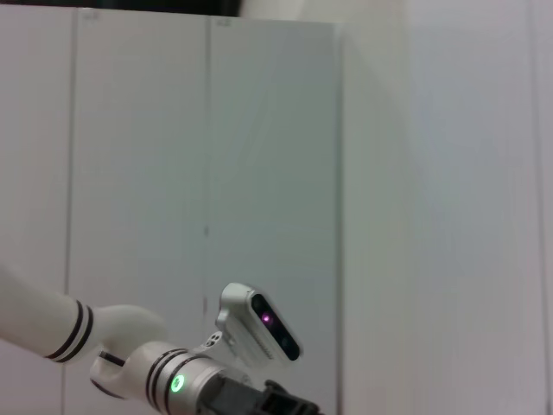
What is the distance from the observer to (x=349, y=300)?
124.9 cm

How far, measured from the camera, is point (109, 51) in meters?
1.356

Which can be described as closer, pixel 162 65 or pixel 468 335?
pixel 468 335

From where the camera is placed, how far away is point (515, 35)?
0.663m

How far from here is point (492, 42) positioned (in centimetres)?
70.7

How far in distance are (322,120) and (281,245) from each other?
1.107ft

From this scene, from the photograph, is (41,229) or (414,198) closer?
(414,198)

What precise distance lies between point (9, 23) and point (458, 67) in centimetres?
114.1

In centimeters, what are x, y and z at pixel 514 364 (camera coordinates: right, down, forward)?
(30.5, 20.4, 69.4)

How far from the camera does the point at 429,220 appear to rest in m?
0.898

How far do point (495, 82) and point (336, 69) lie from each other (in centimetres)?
67.7

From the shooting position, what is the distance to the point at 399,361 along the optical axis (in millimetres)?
1009

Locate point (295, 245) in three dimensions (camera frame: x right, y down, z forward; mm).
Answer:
(33, 92, 1328)

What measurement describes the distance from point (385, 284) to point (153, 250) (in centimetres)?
59.8

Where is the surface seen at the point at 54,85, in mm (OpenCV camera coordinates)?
(-577, -314, 1340)

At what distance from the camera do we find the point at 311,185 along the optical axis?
52.68 inches

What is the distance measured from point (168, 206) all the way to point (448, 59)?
783 mm

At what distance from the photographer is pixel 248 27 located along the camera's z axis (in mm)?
1376

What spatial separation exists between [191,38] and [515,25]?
0.910 meters

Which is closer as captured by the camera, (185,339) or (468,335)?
(468,335)

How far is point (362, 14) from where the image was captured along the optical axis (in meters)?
1.159
